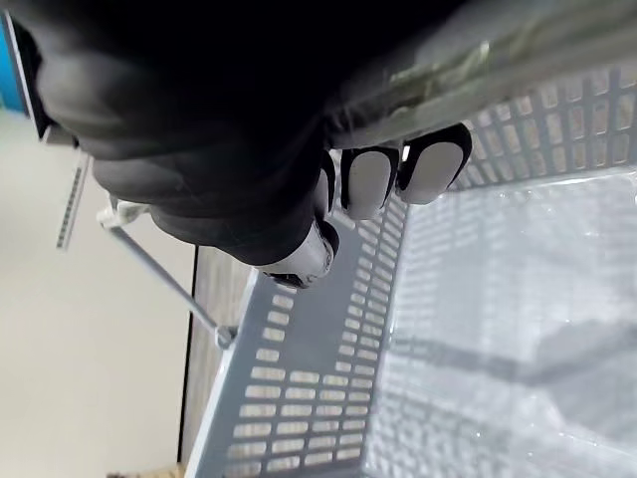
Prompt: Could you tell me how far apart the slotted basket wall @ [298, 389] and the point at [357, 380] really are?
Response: 80mm.

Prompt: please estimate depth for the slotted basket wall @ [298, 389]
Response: 236mm.

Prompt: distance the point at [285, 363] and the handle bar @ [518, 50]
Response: 220mm.

